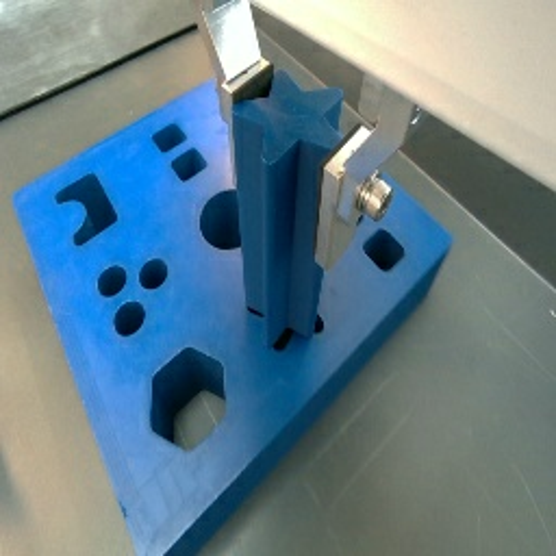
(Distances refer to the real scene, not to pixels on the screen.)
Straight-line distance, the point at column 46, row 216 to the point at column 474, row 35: 26 centimeters.
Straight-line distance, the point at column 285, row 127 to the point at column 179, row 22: 41 centimeters.
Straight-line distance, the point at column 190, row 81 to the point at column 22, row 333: 27 centimeters.
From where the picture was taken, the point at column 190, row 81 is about 40 centimeters away.
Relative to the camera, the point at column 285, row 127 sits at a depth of 11 centimeters.
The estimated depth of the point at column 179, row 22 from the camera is 44 centimeters.
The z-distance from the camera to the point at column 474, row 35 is 7 centimeters.
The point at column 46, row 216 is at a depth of 24 centimeters.
